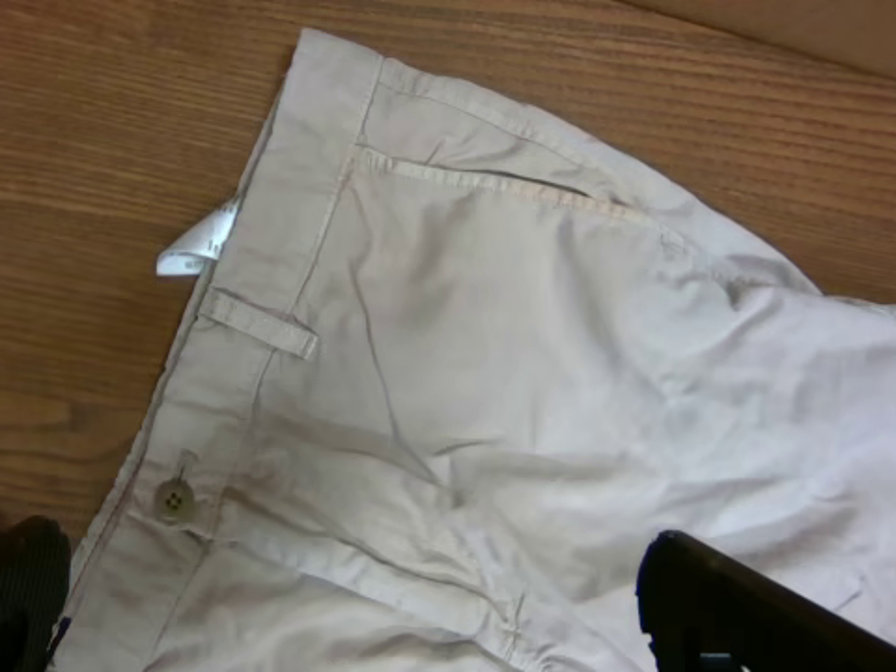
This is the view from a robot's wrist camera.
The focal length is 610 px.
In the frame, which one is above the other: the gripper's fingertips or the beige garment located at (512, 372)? The beige garment located at (512, 372) appears above the gripper's fingertips in the frame.
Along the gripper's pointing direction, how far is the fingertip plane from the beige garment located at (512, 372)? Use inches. 7.8 in or so.
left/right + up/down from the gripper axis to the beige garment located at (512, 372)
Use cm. Shift 7.7 cm right and 7.8 cm down.
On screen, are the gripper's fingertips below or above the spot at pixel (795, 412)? In the picture, the gripper's fingertips are below the spot at pixel (795, 412).
